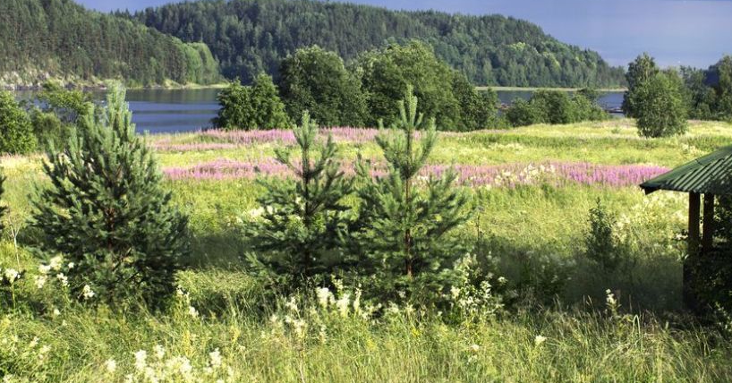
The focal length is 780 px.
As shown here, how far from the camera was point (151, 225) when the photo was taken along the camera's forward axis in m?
9.66

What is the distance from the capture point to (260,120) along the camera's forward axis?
2562 inches

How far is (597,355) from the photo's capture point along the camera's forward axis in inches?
281

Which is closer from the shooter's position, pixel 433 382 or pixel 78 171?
pixel 433 382

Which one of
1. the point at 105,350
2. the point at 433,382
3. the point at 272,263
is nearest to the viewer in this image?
the point at 433,382

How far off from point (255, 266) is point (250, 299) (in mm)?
1101

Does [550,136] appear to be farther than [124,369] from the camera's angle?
Yes

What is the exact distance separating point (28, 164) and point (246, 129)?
120 ft

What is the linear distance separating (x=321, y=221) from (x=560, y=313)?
5.76 m

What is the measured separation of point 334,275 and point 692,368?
4105 mm

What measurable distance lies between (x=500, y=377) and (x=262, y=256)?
414cm

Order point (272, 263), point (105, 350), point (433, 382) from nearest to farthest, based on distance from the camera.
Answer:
point (433, 382) → point (105, 350) → point (272, 263)

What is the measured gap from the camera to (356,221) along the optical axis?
9002 mm

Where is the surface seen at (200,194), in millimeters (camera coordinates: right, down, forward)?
(-4348, 93, 20862)

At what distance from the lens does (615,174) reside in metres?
22.2

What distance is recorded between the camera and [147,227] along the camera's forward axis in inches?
379

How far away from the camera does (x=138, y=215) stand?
9.72 m

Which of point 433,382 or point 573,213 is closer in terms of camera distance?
point 433,382

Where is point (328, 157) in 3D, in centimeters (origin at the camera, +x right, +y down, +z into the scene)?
(-44, -41, 940)

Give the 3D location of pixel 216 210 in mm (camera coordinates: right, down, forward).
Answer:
(-3606, 474, 19123)

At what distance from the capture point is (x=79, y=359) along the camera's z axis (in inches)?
310

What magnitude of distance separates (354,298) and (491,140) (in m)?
33.0

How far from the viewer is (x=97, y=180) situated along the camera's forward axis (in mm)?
9442
